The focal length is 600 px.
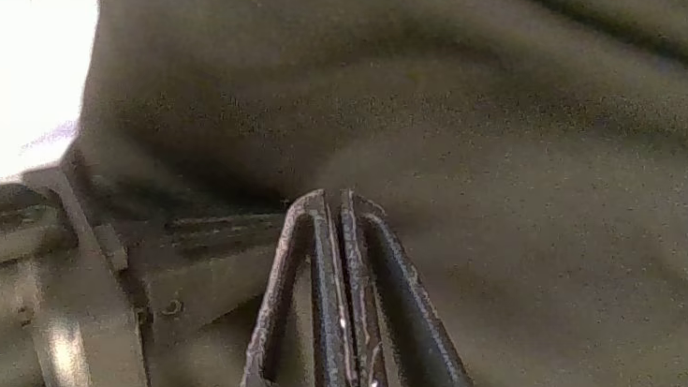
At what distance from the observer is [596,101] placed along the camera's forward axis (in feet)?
0.672

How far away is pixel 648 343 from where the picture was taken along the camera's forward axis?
0.708ft

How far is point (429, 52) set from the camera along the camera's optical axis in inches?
8.50

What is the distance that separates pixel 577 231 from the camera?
8.76 inches

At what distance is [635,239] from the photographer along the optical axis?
0.215 m

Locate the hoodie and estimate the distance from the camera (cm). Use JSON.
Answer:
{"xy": [523, 171], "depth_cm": 22.4}

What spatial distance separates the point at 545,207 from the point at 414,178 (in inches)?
1.87

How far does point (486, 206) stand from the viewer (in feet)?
0.762

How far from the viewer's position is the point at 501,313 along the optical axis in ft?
0.759

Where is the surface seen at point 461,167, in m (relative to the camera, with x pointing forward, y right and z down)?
(0.231, 0.043, -0.009)

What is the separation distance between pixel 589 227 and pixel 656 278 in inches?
1.07

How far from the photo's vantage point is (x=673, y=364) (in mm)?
210

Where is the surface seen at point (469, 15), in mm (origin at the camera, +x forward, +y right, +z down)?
(203, 40, -57)
